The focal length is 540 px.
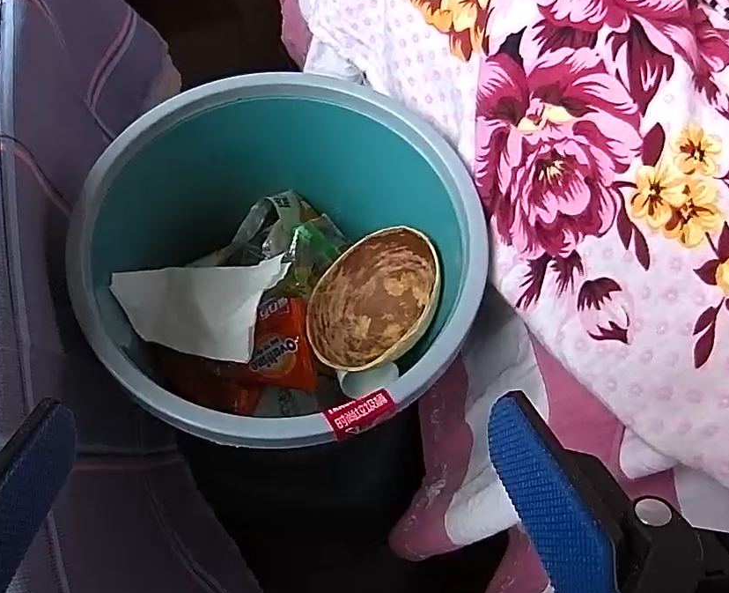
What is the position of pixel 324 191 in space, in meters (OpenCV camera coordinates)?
(-0.031, -0.082, 0.418)

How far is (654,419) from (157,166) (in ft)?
1.049

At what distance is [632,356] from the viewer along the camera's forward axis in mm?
210

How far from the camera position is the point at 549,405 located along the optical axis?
0.970 ft

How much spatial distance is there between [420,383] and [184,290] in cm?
18.0

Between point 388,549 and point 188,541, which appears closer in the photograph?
point 188,541

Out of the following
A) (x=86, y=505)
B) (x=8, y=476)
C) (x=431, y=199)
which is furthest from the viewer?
(x=431, y=199)

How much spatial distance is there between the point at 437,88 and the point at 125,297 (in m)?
0.241

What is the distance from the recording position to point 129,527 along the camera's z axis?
26.6cm

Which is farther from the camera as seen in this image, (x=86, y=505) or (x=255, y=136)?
(x=255, y=136)

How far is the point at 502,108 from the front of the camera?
27.0 centimetres

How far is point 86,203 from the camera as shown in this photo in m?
0.275

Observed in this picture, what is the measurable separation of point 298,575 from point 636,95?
466 mm

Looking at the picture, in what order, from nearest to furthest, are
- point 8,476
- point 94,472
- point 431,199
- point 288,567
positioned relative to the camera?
1. point 8,476
2. point 94,472
3. point 431,199
4. point 288,567

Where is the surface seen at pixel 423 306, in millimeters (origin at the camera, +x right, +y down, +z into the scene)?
(39, 7, 358)

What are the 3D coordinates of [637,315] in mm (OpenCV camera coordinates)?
(120, 10, 216)

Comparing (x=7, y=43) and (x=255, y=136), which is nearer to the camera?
(x=7, y=43)

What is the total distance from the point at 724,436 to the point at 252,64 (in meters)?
1.024

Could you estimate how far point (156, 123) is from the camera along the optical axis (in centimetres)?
30.9

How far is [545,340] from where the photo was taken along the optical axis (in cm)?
25.7

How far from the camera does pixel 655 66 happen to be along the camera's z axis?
0.209 m

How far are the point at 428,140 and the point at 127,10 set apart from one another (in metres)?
0.360

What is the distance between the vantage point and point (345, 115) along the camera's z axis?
347 mm
